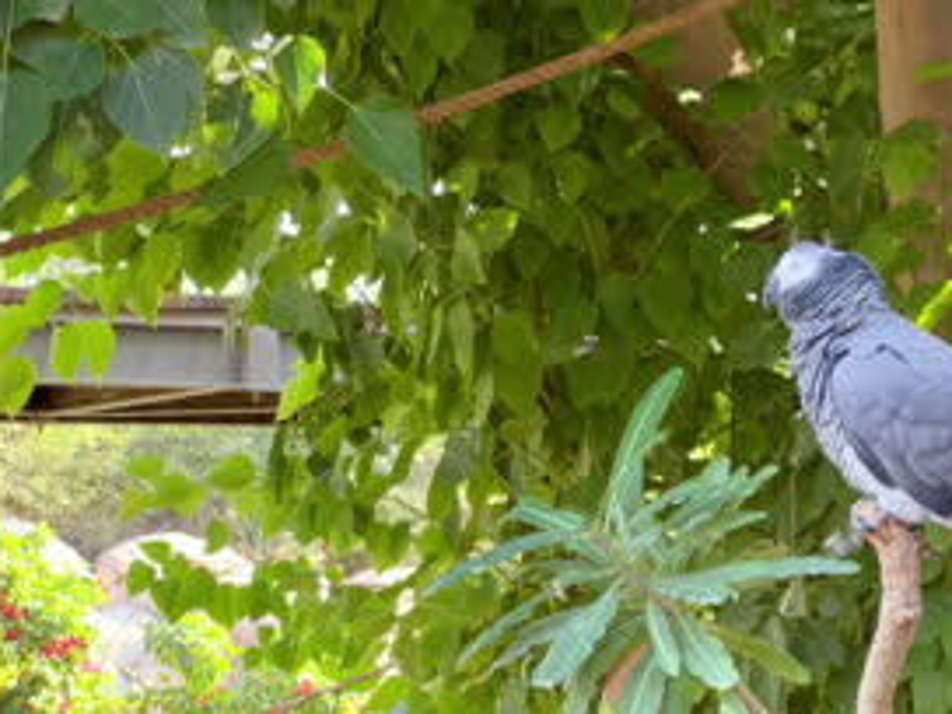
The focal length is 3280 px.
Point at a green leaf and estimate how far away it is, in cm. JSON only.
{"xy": [743, 575], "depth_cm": 208.6}
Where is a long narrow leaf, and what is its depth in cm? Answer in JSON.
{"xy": [638, 446], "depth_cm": 213.7}
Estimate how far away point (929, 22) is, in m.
3.178
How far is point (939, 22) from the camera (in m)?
3.181
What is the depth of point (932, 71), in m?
3.086
